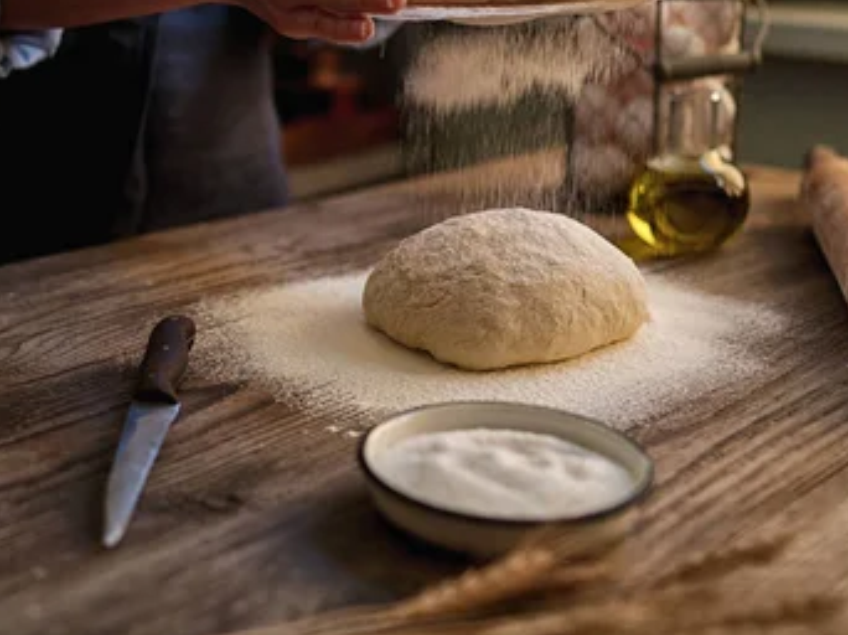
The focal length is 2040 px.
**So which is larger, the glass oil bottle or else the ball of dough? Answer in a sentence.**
Of the two objects, the glass oil bottle and the ball of dough, the larger is the ball of dough.

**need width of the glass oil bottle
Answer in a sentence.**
To fit around the glass oil bottle, the fingers should spread 0.3 feet.

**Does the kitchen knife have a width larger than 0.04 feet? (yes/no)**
Yes.

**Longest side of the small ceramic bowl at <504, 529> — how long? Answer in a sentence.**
The longest visible dimension of the small ceramic bowl at <504, 529> is 0.5 feet.

